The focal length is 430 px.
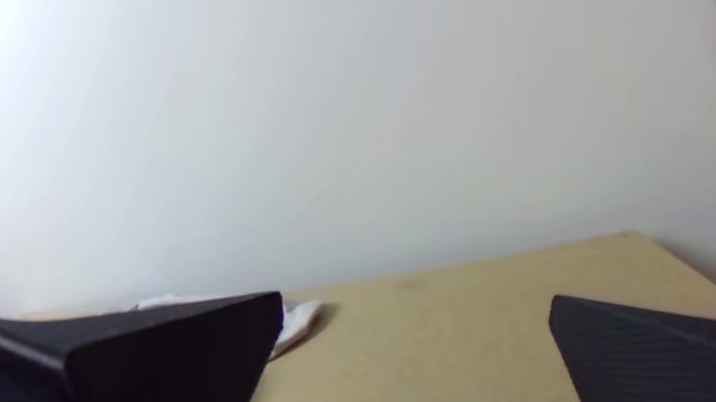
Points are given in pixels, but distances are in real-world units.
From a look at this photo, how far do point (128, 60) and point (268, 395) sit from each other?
0.541 meters

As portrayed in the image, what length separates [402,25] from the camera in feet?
1.751

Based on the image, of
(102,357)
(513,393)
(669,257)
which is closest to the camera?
(102,357)

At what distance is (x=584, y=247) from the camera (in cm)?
48.9

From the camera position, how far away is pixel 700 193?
52.6 centimetres

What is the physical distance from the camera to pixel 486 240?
22.87 inches

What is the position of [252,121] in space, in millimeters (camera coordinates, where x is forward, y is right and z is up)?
(586, -151, 111)

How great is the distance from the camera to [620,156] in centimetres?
53.3

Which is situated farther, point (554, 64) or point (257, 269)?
point (257, 269)

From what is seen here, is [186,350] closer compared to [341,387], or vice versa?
[186,350]

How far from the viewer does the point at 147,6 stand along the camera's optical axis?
565 mm

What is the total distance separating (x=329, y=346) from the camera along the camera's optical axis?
1.362 feet

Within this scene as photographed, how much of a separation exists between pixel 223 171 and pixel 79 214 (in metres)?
0.325

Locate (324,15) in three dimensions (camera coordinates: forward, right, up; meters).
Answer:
(0.542, -0.051, 0.250)

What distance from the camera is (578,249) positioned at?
1.606 feet

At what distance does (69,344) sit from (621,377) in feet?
0.306

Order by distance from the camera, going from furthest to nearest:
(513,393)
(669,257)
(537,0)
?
(537,0)
(669,257)
(513,393)

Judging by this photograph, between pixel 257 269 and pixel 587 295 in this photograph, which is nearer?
pixel 587 295

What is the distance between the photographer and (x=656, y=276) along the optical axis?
0.359 metres

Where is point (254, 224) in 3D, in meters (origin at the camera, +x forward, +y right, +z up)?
(0.618, -0.153, -0.035)

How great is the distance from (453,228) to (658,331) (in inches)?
21.06

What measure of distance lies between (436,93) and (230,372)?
0.517 meters

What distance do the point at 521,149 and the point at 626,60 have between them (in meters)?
0.214
